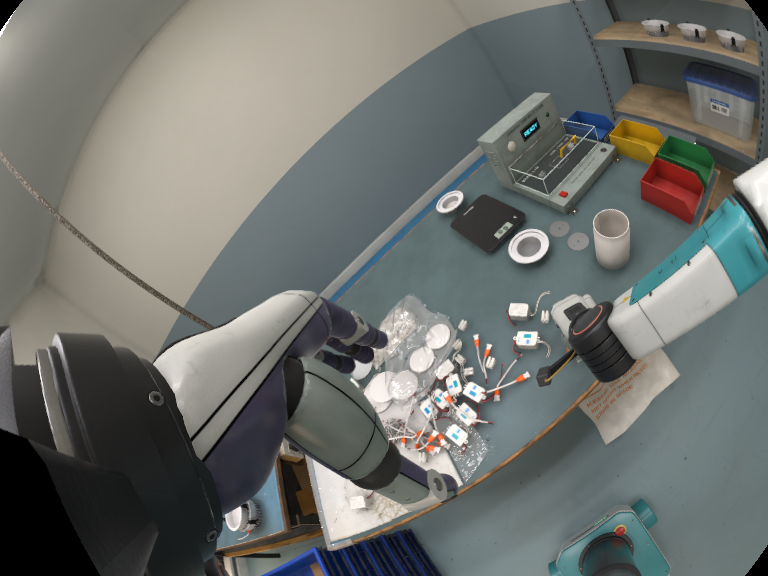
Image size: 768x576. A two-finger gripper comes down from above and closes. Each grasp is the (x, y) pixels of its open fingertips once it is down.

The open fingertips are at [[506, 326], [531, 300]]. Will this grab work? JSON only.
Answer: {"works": true}

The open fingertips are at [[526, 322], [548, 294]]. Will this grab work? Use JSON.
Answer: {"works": false, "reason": "slips"}

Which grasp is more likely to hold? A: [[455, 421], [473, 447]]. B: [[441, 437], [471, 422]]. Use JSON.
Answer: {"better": "A", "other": "blocked"}

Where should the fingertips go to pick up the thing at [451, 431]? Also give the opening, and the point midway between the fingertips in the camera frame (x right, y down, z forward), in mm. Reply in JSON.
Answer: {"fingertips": [[447, 426], [475, 444]], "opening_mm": 79, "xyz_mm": [163, 311, 515]}

